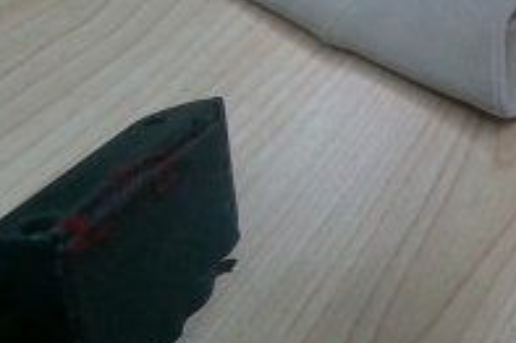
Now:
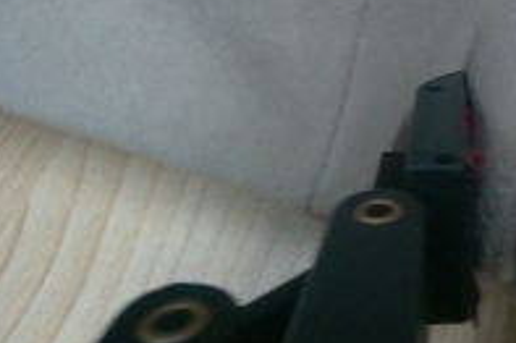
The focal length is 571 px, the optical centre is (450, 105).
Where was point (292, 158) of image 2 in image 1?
[306, 10]
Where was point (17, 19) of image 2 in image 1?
out of view
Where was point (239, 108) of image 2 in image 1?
out of view
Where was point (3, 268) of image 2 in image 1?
[85, 22]
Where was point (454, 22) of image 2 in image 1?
out of view
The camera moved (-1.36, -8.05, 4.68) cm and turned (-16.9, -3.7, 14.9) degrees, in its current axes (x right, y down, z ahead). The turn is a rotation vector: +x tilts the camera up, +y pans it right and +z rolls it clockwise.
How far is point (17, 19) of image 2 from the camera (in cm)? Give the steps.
Same point in image 1: out of view, so can't triangulate
Estimated depth ≈ 12.5 cm
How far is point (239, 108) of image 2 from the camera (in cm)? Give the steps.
Same point in image 1: out of view, so can't triangulate
Estimated depth ≈ 11.0 cm
